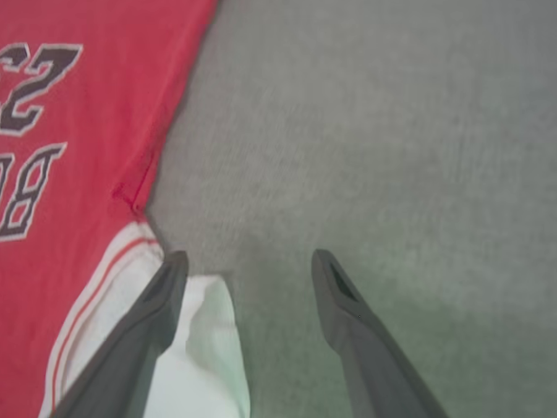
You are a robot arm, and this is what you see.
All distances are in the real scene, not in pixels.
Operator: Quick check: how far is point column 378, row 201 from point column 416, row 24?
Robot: As the crow flies, point column 378, row 201 to point column 416, row 24 is 139 mm.
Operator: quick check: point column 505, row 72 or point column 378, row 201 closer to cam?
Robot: Depth-wise, of point column 505, row 72 and point column 378, row 201, the nearer is point column 378, row 201.
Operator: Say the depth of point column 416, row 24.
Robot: Along the camera's viewing axis, point column 416, row 24 is 218 mm out.
